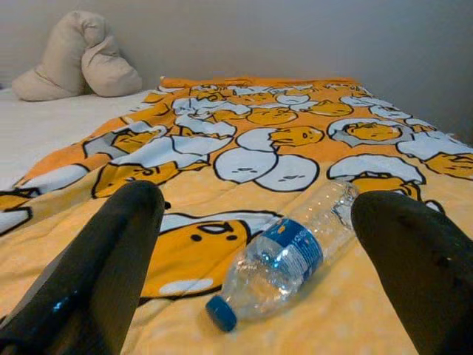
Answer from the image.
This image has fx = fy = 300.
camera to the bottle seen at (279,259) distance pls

26.8 centimeters

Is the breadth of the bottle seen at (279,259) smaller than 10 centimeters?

Yes

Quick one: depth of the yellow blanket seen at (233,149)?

60.4 centimeters

